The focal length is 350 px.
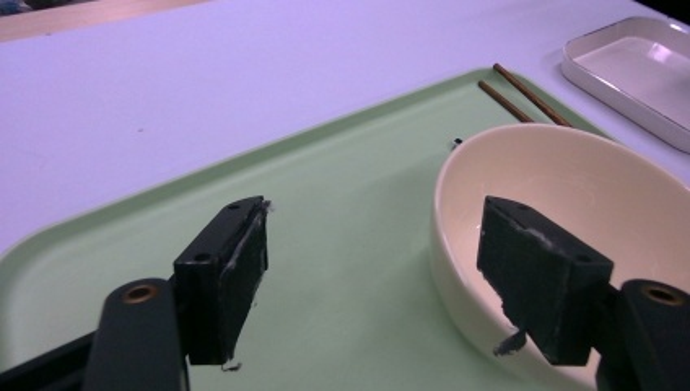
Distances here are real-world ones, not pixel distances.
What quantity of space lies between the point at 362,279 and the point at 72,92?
0.871ft

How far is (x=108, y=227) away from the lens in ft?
0.649

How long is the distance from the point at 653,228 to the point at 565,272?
0.459 ft

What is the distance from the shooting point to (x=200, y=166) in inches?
9.12

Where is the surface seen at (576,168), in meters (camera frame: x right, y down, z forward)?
(0.120, -0.014, 0.181)

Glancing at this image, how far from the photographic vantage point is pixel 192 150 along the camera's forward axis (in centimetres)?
24.0

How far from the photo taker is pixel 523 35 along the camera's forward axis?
1.181ft

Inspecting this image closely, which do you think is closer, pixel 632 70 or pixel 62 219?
pixel 62 219

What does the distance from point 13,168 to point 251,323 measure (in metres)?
0.190

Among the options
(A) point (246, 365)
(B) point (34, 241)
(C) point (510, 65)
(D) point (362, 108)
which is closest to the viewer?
(A) point (246, 365)

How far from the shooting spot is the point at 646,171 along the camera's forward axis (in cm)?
16.5

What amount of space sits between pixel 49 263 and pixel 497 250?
217 mm

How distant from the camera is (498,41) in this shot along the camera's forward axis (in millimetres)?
350

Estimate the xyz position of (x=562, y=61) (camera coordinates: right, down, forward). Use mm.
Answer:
(207, -129, 335)

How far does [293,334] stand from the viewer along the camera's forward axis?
0.170 metres

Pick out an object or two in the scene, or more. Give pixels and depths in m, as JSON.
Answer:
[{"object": "chopsticks", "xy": [523, 90], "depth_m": 0.279}, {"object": "bowl", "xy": [588, 186], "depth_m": 0.182}]

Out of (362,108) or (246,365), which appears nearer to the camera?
(246,365)

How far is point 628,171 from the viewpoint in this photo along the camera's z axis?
0.555 ft
